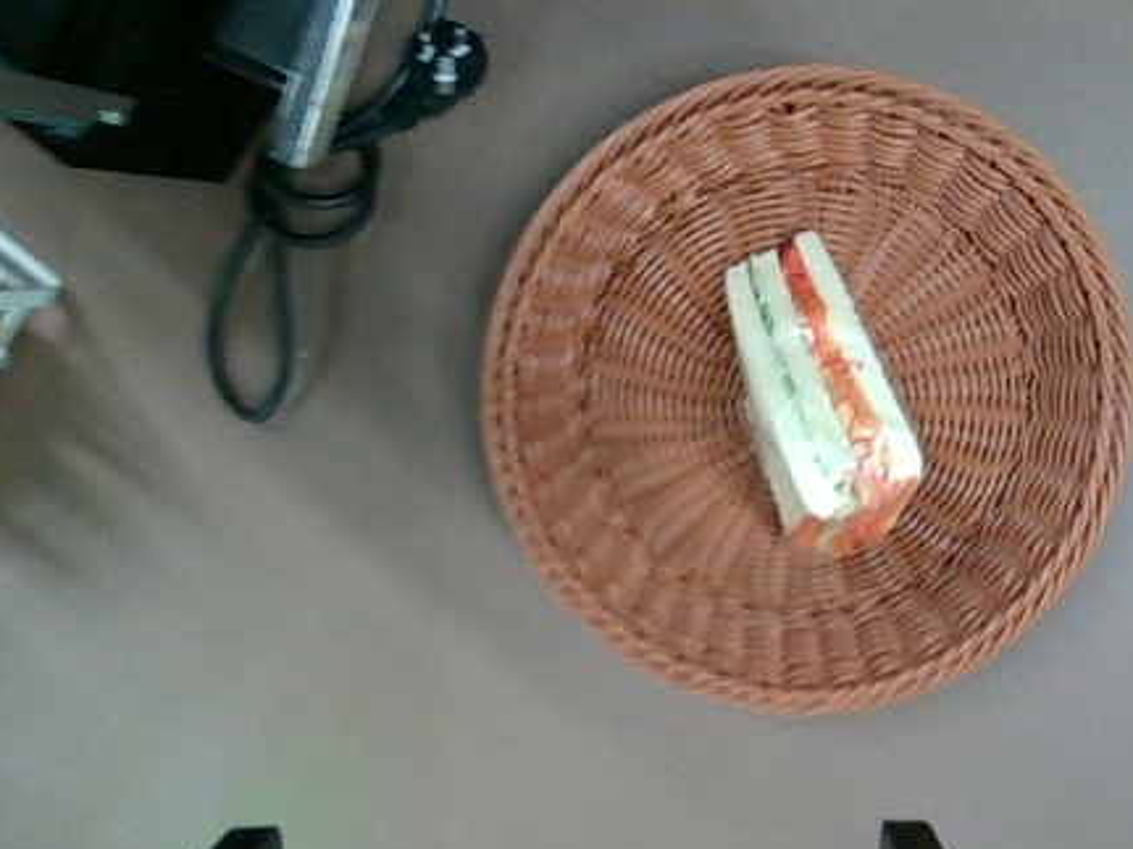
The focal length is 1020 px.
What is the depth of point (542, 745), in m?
0.576
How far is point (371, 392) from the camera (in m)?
0.537
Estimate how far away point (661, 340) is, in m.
0.496
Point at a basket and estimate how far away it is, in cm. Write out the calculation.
Pixel: (629, 390)
Opposite edges: (519, 535), (1100, 245)
Span in pixels = sqrt((1100 - 519)^2 + (535 - 245)^2) = 649 px
Real span: about 29.0 cm
Depth = focal length * real span / span in pixels = 1020 * 29.0 / 649 = 45.6 cm
